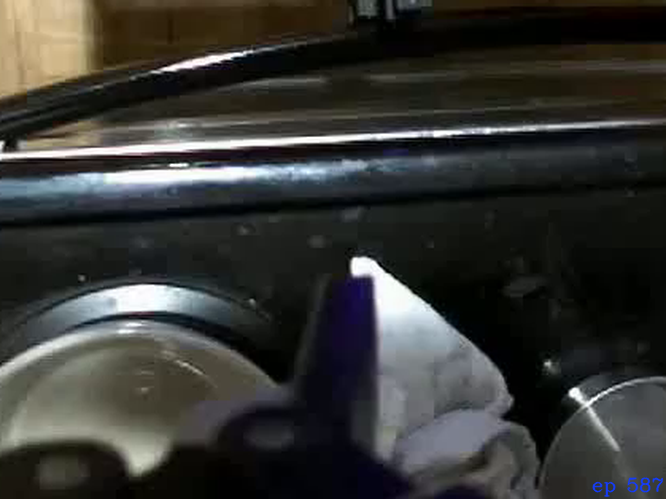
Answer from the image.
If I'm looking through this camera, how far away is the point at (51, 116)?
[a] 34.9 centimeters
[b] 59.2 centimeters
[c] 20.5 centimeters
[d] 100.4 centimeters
[b] 59.2 centimeters
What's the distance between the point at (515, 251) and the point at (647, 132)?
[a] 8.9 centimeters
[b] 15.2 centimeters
[a] 8.9 centimeters
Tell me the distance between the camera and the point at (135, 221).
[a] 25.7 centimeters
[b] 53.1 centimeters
[b] 53.1 centimeters
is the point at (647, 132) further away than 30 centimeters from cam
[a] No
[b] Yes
[b] Yes
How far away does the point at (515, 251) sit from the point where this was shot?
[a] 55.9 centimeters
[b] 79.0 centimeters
[a] 55.9 centimeters
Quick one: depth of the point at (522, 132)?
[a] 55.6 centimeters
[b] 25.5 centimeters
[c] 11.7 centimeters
[a] 55.6 centimeters
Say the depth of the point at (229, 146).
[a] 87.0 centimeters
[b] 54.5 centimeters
[b] 54.5 centimeters
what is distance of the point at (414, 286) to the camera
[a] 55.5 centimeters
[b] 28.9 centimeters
[a] 55.5 centimeters
